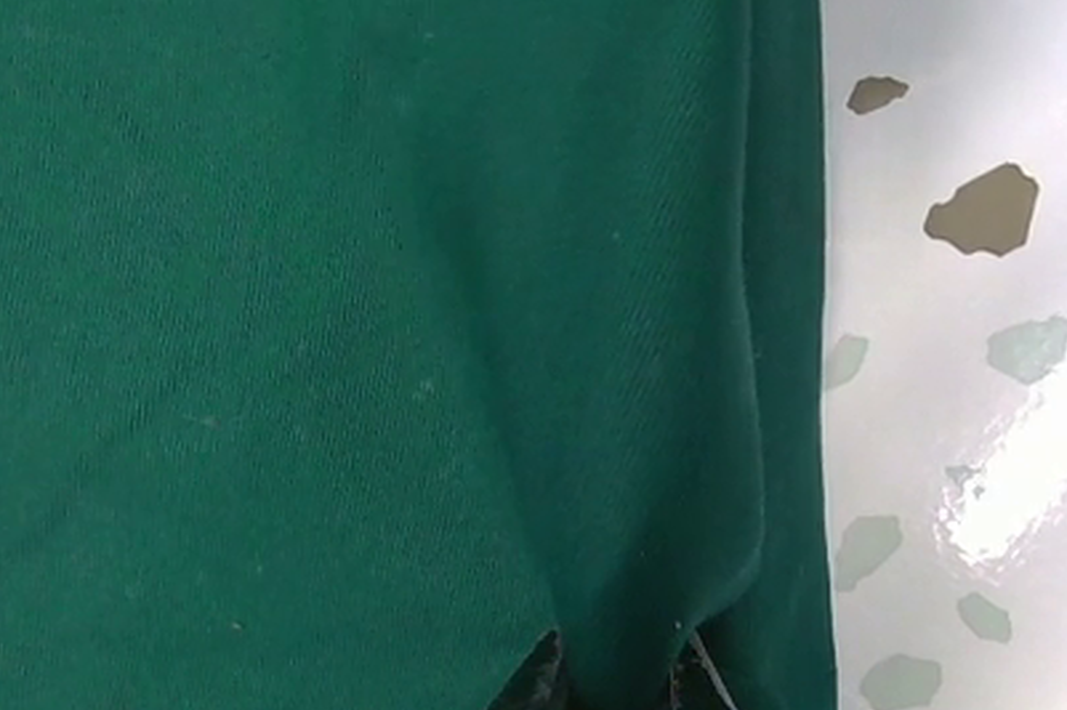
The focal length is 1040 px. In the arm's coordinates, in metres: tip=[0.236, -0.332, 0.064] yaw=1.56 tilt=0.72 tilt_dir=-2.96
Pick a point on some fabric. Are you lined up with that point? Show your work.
Fabric: pixel (323, 256)
Spot straight below the gripper: (680, 563)
Error right in the picture ≈ -0.043 m
Error up in the picture ≈ 0.054 m
Picture right, in the arm's axes = (cos(yaw), sin(yaw)) = (cos(1.56), sin(1.56)) = (0.011, 1.000)
Picture up, in the arm's axes = (-sin(yaw), cos(yaw)) = (-1.000, 0.011)
Move = error right × picture right + error up × picture up = -0.043 × (0.011, 1.000) + 0.054 × (-1.000, 0.011) = (-0.054, -0.042) m
Target = tip + move = (0.236, -0.332) + (-0.054, -0.042) = (0.182, -0.374) m
Length of the move = √((-0.054)² + (-0.042)²) = 0.068 m
Lined up (within 0.02 m)? 0.068 ≥ 0.02, so no
